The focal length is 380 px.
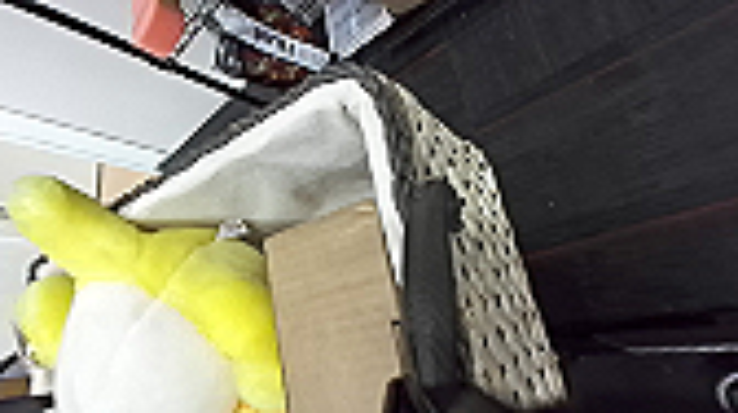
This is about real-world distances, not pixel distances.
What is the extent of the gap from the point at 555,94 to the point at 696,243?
1.314 ft

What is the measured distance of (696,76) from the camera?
2.286ft

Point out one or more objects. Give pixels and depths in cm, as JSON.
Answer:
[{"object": "floor", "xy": [617, 142], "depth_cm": 76.3}]

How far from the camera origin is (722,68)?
674 mm

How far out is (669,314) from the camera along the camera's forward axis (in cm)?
66.8

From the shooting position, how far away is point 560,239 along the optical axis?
0.805 metres

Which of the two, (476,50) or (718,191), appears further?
(476,50)

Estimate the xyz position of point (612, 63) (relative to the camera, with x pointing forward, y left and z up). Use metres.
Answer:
(0.790, -0.527, 0.303)

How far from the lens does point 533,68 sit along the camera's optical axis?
0.898 m

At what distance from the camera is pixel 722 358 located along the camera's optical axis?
16.90 inches

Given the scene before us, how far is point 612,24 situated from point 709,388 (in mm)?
715

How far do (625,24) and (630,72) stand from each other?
10.8cm

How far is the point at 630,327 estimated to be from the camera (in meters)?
0.700

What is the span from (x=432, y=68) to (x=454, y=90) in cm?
11.1

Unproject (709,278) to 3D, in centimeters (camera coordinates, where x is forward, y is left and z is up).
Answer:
(64.1, -59.2, -11.6)

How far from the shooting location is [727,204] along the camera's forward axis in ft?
2.107

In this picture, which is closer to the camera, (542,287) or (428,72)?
(542,287)
